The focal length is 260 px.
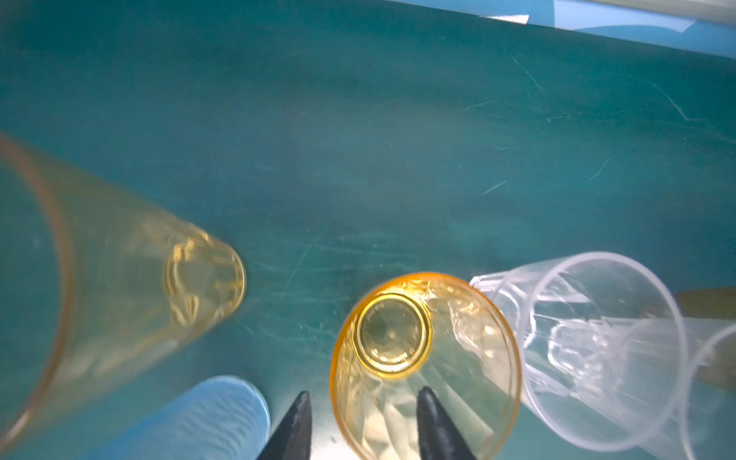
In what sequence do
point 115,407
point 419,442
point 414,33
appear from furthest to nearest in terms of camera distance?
point 414,33 > point 115,407 > point 419,442

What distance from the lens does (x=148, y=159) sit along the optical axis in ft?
0.637

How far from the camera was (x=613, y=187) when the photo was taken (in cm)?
22.2

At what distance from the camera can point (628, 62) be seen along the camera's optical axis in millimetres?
230

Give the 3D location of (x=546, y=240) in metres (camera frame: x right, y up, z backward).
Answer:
(0.153, 0.008, -0.214)

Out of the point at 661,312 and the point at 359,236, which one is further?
the point at 359,236

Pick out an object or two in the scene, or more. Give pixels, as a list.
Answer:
- clear glass [597,350]
- amber glass [422,358]

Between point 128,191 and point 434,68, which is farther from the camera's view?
point 434,68

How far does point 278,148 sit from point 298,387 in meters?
0.171

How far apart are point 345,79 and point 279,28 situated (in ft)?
0.215

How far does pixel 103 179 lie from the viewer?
191mm

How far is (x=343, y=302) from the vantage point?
0.199 m

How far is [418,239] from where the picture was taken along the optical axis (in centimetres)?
20.6

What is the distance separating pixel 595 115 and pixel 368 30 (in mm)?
207

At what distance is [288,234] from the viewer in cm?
19.9

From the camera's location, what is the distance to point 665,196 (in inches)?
8.85

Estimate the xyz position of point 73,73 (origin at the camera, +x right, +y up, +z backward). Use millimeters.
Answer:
(-217, 126, -194)

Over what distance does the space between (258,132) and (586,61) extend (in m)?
0.287
